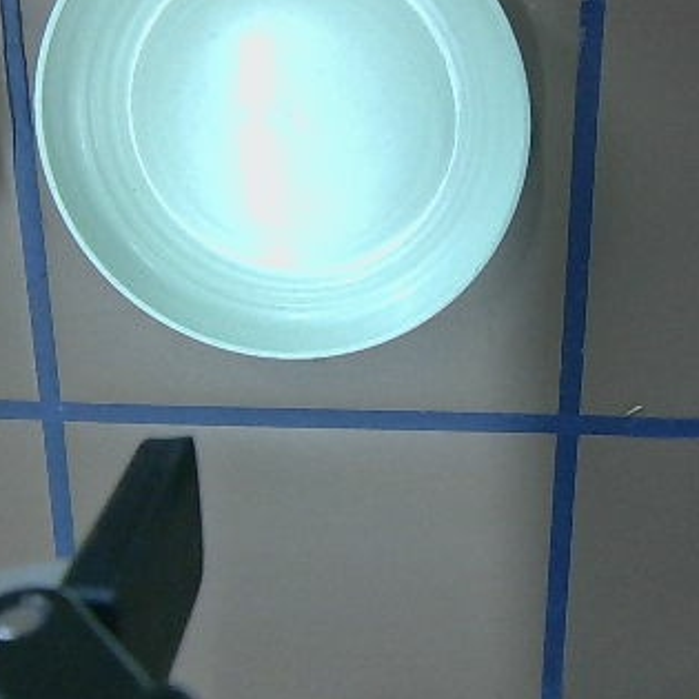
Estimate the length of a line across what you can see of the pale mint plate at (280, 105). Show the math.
Physical size ≈ 19.6 cm
Edges: (36, 113), (529, 113)
Apparent size = 529 − 36 = 493 px
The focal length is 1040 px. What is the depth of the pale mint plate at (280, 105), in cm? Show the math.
Distance from the camera = focal length × physical size / apparent size = 1040 × 19.6 / 493 = 41.3 cm
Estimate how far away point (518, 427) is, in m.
0.473
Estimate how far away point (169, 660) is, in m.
0.128
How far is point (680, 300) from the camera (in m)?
0.452
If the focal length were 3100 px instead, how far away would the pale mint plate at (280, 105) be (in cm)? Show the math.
Distance from the camera = focal length × physical size / apparent size = 3100 × 19.6 / 493 = 123.2 cm
